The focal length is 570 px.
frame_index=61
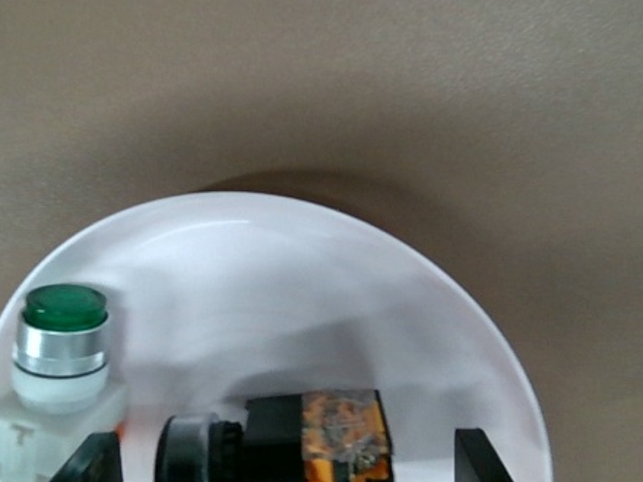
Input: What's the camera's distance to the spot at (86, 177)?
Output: Roughly 0.184 m.
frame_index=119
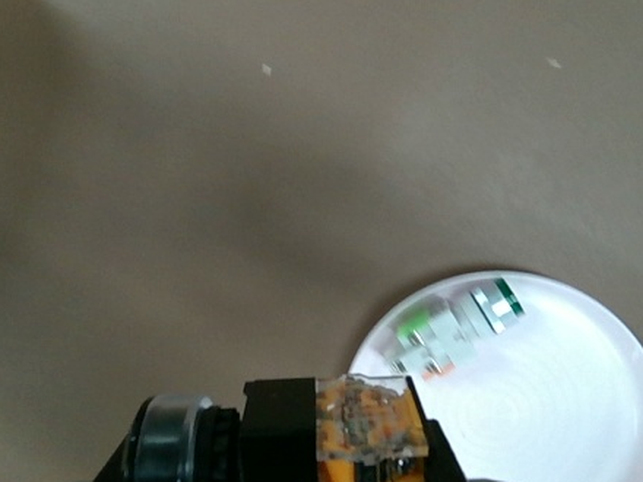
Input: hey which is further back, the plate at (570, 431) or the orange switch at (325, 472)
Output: The farther one is the plate.
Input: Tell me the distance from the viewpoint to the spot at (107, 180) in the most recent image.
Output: Around 0.367 m.
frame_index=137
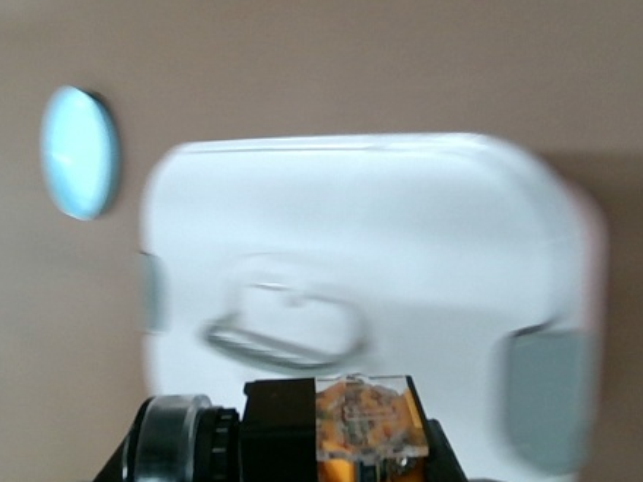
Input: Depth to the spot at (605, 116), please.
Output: Around 0.364 m.
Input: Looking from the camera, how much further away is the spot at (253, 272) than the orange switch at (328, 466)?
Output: It's 0.253 m farther away.
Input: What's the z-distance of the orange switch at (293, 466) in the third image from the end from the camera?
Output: Looks like 0.159 m.
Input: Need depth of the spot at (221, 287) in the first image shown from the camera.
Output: Its depth is about 0.182 m.
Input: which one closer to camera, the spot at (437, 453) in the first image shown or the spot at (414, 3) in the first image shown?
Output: The spot at (414, 3) in the first image shown, it seems.
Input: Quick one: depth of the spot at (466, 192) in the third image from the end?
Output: Estimated at 0.168 m.
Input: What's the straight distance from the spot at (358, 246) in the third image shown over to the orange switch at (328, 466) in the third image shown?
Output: Around 0.200 m.
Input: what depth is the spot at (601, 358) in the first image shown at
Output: It's 0.174 m away.
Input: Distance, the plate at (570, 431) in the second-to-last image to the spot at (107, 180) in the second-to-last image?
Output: It's about 0.330 m.
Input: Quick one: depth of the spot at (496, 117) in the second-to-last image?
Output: Maybe 0.328 m.
